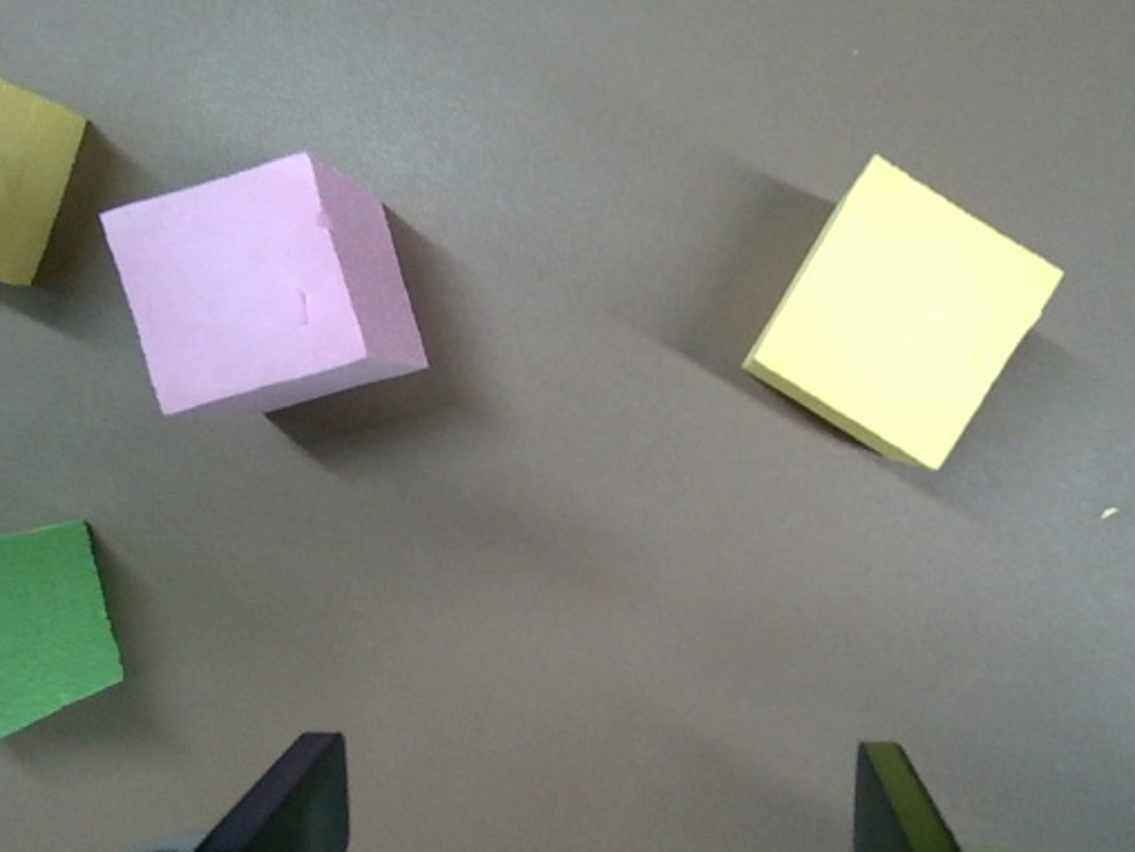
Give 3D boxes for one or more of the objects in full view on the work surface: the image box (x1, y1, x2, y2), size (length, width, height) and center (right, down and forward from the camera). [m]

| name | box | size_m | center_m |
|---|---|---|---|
| pink cube | [101, 154, 427, 414] | [0.066, 0.063, 0.059] | [-0.086, -0.038, 0.282] |

